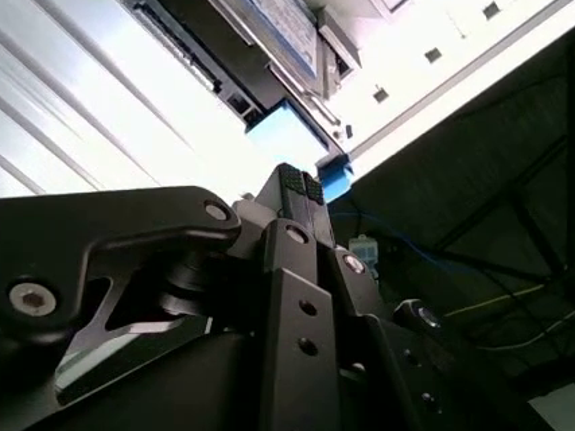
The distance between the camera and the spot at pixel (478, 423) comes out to 0.3 feet.
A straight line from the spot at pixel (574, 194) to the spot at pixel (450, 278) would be 1.4 feet long.
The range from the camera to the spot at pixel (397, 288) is 4.8 feet.
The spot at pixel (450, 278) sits 4.7 feet from the camera.
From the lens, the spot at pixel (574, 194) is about 3.6 feet away.
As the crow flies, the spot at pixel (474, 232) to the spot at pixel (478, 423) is 4.3 feet.
